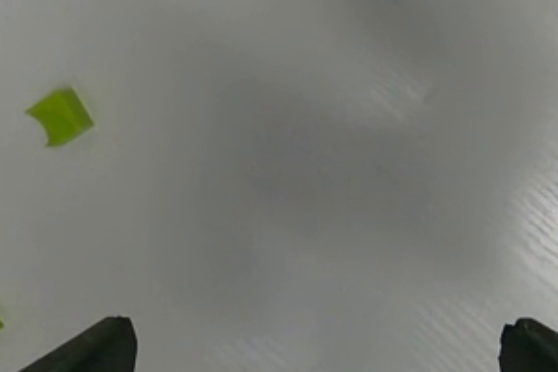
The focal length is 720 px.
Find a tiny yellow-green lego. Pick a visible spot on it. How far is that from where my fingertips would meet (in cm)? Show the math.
Where the fingertips would meet: pixel (316, 333), depth ≈ 14.9 cm
Tiny yellow-green lego: pixel (63, 114), depth ≈ 27.2 cm
Ahead = object depth − fingertip depth = 27.2 − 14.9 = 12.3 cm
Right of the fingertips ≈ -9.8 cm
Down from the fingertips ≈ -6.5 cm
Distance = √(ahead² + right² + down²) = √(12.3² + (-9.8)² + (-6.5)²) = 17.0 cm
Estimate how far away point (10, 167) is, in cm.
28.2
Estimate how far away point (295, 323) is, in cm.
27.7
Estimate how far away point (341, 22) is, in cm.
25.2
